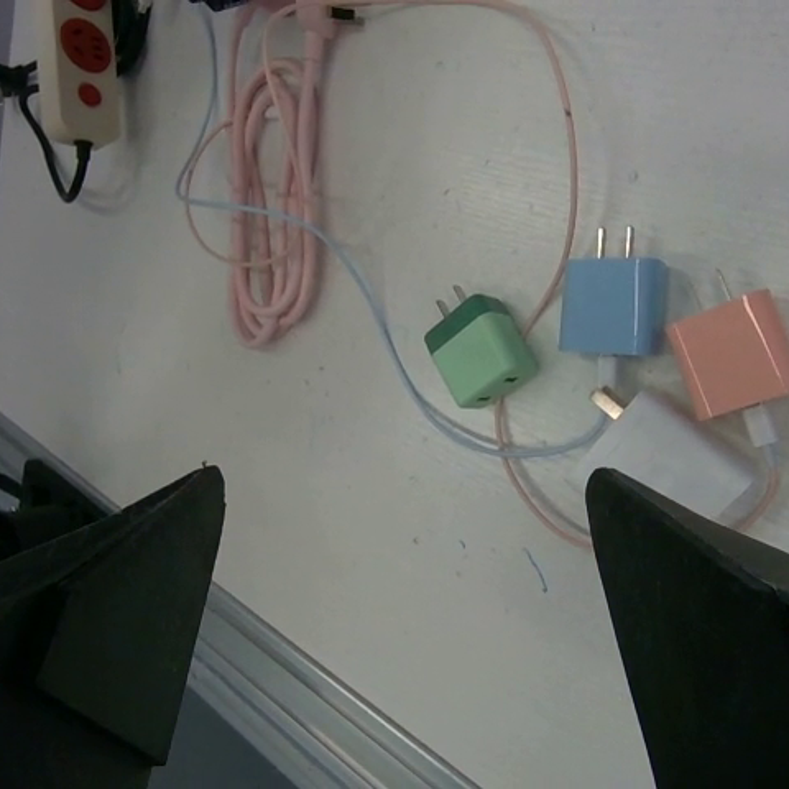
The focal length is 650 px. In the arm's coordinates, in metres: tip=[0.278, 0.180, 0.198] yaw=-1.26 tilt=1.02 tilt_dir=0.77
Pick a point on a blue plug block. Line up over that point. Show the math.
Blue plug block: at (615, 299)
Spot straight below the gripper: (616, 445)
Gap right in the image: about 0.000 m
Gap up in the image: about 0.061 m
Image right, in the arm's axes = (cos(yaw), sin(yaw)) = (cos(-1.26), sin(-1.26)) = (0.306, -0.952)
Image up, in the arm's axes = (-sin(yaw), cos(yaw)) = (0.952, 0.306)
Move = gap right * image right + gap up * image up = 0.000 * (0.306, -0.952) + 0.061 * (0.952, 0.306) = (0.058, 0.019) m
New position = tip + move = (0.278, 0.180) + (0.058, 0.019) = (0.336, 0.199) m
Distance to move = sqrt(0.058^2 + 0.019^2) = 0.061 m
Lined up before the move (within 0.02 m)? 0.061 >= 0.02, so no
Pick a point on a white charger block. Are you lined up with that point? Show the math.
White charger block: at (651, 442)
Spot straight below the gripper: (616, 445)
Gap right in the image: about 0.014 m
Gap up in the image: about 0.002 m
Image right, in the arm's axes = (cos(yaw), sin(yaw)) = (cos(-1.26), sin(-1.26)) = (0.306, -0.952)
Image up, in the arm's axes = (-sin(yaw), cos(yaw)) = (0.952, 0.306)
Move = gap right * image right + gap up * image up = 0.014 * (0.306, -0.952) + 0.002 * (0.952, 0.306) = (0.006, -0.013) m
New position = tip + move = (0.278, 0.180) + (0.006, -0.013) = (0.284, 0.167) m
Distance to move = sqrt(0.006^2 + (-0.013)^2) = 0.014 m
Lined up (within 0.02 m)? 0.014 < 0.02, so yes
